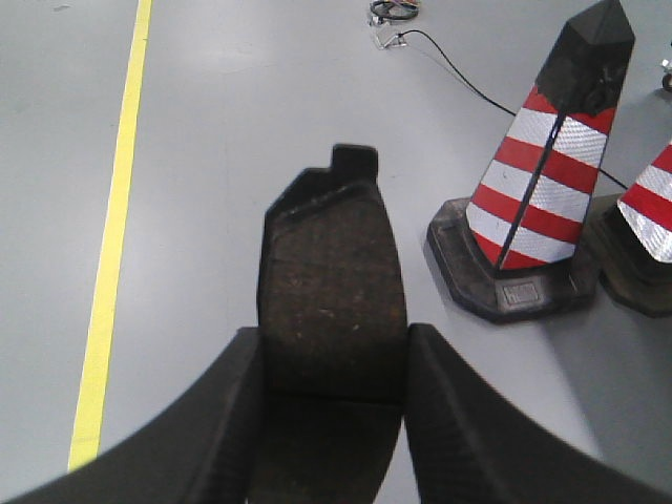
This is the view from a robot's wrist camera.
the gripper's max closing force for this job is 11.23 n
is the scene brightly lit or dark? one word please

bright

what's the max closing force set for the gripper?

the max closing force is 11.23 n.

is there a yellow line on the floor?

yes, on the left side

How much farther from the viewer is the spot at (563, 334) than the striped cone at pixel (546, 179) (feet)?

0.6ft

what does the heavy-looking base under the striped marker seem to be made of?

it looks like dark rubber or plastic.

